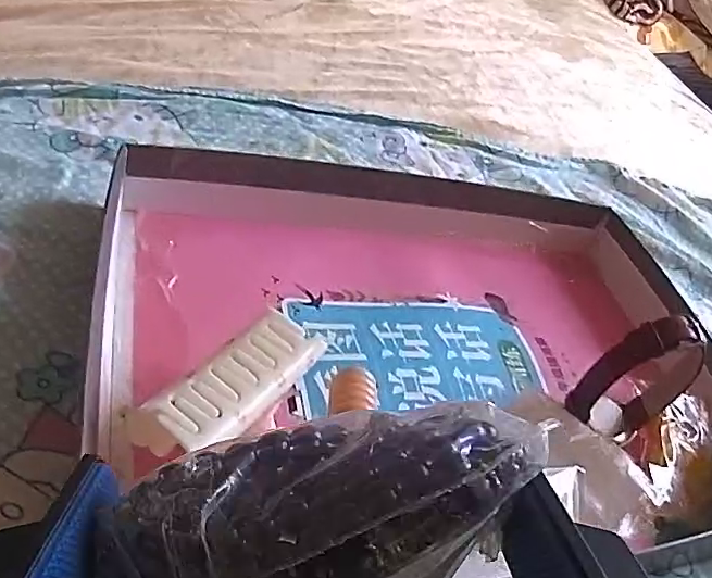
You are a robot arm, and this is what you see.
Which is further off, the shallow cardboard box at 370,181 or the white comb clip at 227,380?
shallow cardboard box

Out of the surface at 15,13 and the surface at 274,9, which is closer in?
surface at 15,13

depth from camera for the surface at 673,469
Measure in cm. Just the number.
27.4

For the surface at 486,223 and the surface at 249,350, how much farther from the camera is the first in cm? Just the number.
16.6

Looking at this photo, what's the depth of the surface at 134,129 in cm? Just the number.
38.9

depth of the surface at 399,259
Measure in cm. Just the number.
36.1

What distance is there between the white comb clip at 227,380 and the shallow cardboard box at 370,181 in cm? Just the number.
17.7

